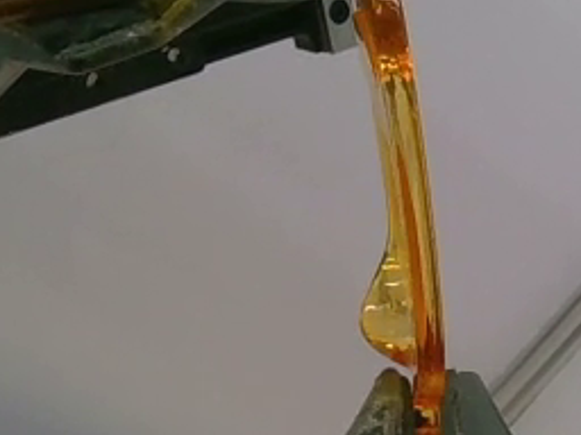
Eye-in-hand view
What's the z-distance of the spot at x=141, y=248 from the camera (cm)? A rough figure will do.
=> 79 cm
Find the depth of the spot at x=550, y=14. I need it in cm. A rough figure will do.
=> 72 cm
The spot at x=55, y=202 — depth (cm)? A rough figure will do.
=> 77 cm
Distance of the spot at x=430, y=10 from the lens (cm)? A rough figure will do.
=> 71 cm
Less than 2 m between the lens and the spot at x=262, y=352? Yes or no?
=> Yes
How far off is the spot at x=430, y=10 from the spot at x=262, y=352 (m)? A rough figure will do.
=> 0.35 m
